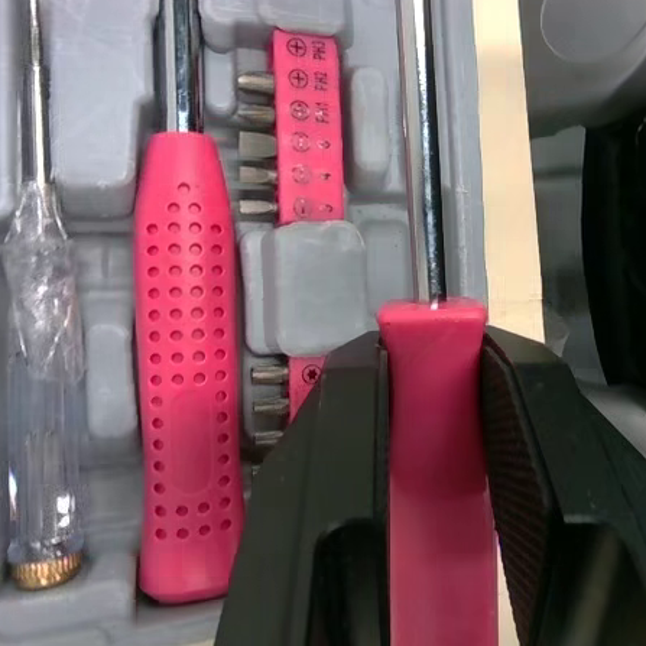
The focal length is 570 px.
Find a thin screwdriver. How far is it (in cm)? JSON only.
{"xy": [182, 226], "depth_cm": 12.5}
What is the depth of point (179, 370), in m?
0.124
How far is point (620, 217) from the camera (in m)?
0.301
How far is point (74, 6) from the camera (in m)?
0.121
